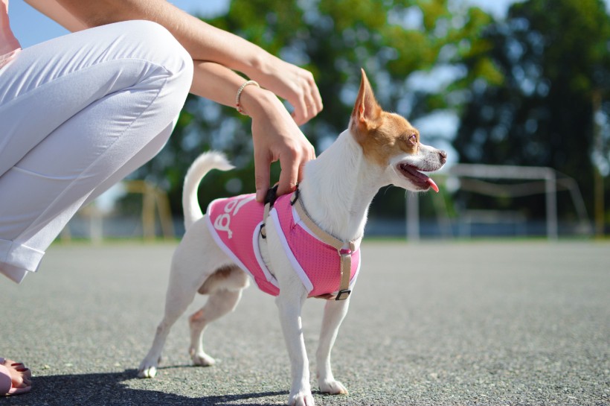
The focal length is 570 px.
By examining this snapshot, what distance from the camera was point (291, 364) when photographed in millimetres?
1912

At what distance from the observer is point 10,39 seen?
152cm

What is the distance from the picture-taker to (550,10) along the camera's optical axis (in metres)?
33.7

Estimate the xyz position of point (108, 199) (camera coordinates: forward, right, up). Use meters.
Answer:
(20.28, -6.96, 0.13)

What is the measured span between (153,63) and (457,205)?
2940cm

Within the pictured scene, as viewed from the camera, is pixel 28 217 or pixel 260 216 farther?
pixel 260 216

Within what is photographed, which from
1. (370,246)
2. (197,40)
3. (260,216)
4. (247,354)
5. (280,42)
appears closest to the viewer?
(197,40)

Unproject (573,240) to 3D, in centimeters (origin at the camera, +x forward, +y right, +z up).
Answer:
(2217, 1044, -144)

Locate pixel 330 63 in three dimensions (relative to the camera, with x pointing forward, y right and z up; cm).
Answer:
(2719, 122, 662)

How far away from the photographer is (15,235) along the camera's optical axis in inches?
56.7

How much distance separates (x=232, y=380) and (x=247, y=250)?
1.71ft

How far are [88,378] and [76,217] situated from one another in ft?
61.7

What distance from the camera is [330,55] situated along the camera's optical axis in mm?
27016

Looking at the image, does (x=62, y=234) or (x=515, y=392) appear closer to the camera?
(x=515, y=392)

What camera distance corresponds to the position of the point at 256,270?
2.23 metres

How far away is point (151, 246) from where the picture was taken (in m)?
16.0

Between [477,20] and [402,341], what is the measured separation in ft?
87.6

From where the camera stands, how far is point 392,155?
212 centimetres

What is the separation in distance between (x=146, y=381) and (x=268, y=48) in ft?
78.7

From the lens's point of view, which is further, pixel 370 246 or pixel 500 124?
pixel 500 124

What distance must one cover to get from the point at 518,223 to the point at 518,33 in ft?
47.6

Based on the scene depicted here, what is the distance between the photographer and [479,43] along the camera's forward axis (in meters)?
27.8

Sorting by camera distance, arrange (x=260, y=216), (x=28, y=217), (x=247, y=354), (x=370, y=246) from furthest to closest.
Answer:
(x=370, y=246), (x=247, y=354), (x=260, y=216), (x=28, y=217)
